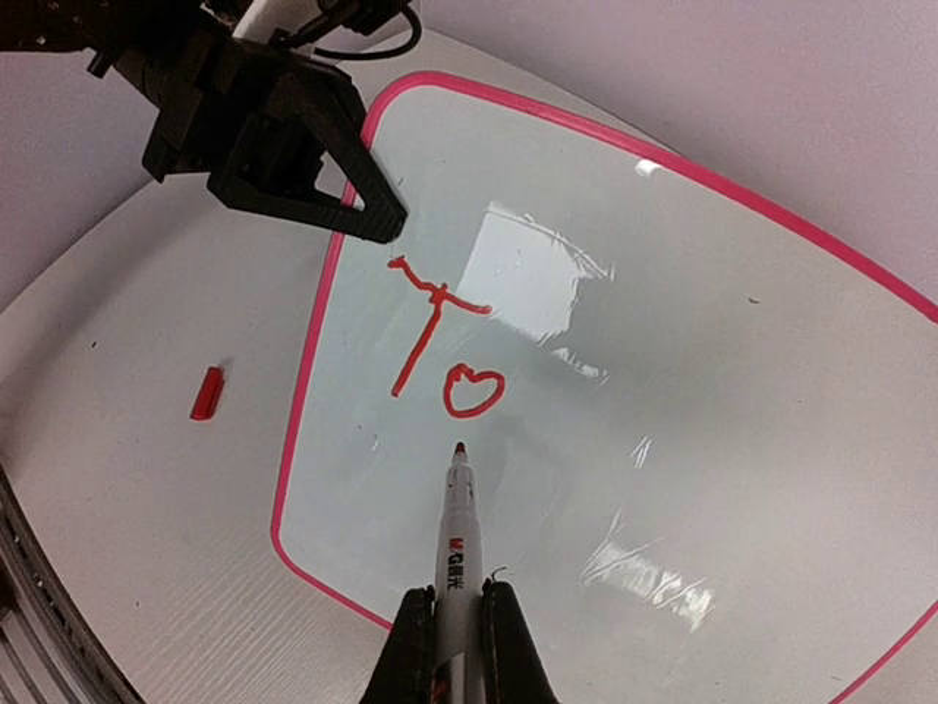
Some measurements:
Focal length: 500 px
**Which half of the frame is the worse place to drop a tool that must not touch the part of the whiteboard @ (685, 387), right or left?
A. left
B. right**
B

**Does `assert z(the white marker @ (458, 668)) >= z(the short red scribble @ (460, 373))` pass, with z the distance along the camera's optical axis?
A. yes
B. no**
B

